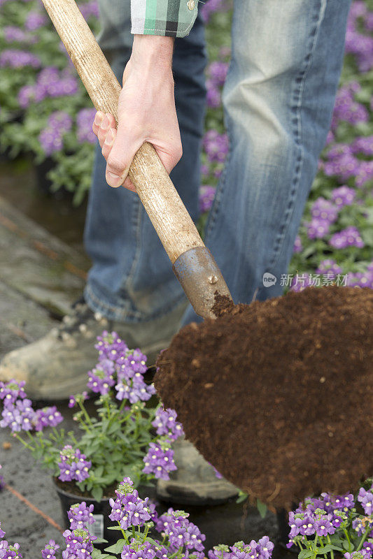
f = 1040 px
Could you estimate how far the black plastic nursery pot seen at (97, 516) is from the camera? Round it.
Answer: Approximately 1.4 meters.
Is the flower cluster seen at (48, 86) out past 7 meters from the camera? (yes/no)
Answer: No
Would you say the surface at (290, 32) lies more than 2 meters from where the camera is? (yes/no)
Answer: No
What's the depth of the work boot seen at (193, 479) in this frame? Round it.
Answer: Looks like 1.5 meters.
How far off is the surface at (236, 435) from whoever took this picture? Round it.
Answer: About 1.2 meters.
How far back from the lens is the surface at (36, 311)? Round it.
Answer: 2.0 meters or so.
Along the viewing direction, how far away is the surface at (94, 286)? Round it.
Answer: Somewhere near 1.8 meters.
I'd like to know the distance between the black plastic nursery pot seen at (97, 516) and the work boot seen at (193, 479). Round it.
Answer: They're about 0.2 meters apart.
